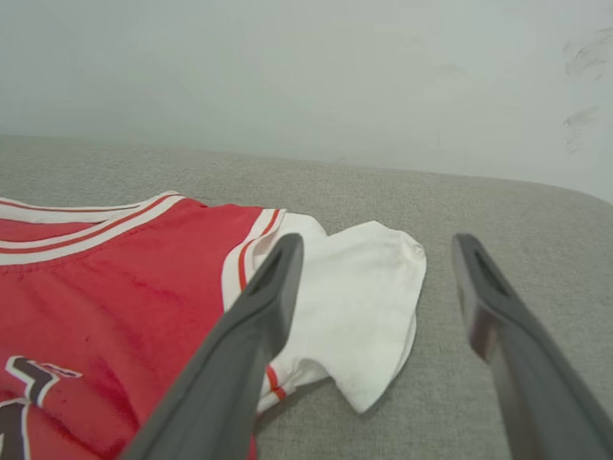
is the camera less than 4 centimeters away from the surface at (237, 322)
No.
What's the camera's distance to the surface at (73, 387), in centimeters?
18.3 centimeters.
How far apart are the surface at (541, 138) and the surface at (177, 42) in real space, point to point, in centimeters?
53.8 centimeters.
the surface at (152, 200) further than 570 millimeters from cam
No.
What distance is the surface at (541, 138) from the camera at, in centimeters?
51.1 centimeters.
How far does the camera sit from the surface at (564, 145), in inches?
20.1 inches.
